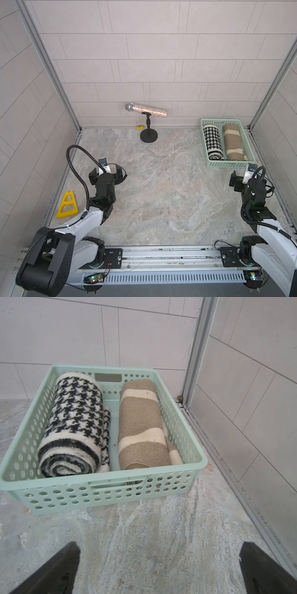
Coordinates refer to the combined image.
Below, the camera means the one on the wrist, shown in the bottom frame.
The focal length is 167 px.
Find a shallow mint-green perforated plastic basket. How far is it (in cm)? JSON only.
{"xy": [109, 492], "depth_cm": 23.7}
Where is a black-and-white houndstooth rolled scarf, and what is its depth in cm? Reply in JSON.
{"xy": [72, 420], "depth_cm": 27.1}
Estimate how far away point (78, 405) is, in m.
0.306
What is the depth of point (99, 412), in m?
0.337
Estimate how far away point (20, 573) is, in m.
0.192
